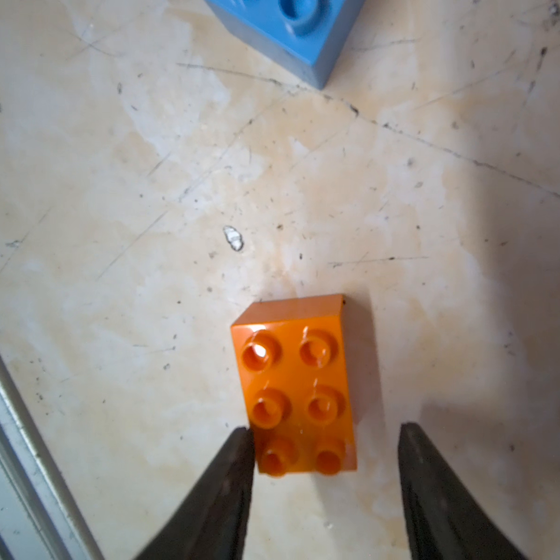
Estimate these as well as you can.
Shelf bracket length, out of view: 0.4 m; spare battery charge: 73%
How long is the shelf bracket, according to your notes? 0.4 m
Report the horizontal and vertical correction that brings the gripper in line with the orange brick at (297, 384). Reply in plain English. 0.7 centimeters to the left and 2.1 centimeters up, then it's aligned.
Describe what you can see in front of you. An orange toy brick with six round studs sits on a scratched, pale beige surface, close to two dark gripper fingers at the bottom of the view. Part of a blue toy brick shows at the top edge. A grey, metallic-looking strip runs along the lower left.
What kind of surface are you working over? A scratched, pale beige surface
